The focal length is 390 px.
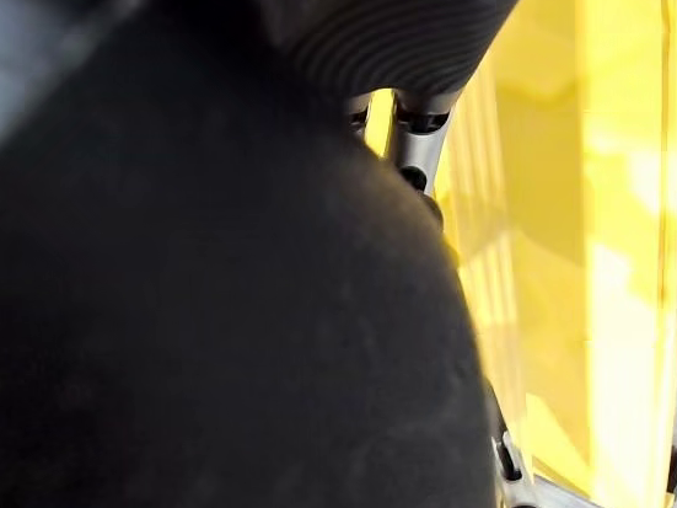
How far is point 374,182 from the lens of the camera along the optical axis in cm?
6.4

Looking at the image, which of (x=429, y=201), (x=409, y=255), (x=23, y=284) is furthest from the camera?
(x=429, y=201)

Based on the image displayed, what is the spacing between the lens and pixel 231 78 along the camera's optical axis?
0.051m

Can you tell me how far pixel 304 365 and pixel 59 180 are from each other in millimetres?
33

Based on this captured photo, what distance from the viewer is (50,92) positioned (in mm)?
41

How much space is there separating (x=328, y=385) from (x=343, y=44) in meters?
0.055

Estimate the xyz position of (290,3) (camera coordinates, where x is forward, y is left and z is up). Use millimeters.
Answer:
(56, 7, 35)

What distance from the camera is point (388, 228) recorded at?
0.062 metres

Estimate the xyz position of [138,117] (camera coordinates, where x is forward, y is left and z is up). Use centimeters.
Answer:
(4.4, 2.3, 1.6)

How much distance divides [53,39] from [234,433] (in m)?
0.047

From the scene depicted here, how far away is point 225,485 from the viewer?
1.48 inches

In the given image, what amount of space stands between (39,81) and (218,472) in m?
0.045

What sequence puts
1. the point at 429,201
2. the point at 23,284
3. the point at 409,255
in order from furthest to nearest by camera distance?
the point at 429,201, the point at 409,255, the point at 23,284

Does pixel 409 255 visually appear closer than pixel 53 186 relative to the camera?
No

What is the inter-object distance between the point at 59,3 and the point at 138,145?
0.054ft

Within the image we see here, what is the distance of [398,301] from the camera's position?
0.057 meters

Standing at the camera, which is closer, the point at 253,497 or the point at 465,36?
the point at 253,497

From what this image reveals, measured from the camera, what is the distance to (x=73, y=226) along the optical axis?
3.8cm

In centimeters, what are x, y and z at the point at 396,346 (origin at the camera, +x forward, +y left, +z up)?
(5.3, -0.8, -1.3)

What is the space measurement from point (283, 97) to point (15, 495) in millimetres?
54

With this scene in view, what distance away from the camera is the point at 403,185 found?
74 millimetres

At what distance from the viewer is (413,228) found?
0.067 metres

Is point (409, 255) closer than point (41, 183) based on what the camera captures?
No
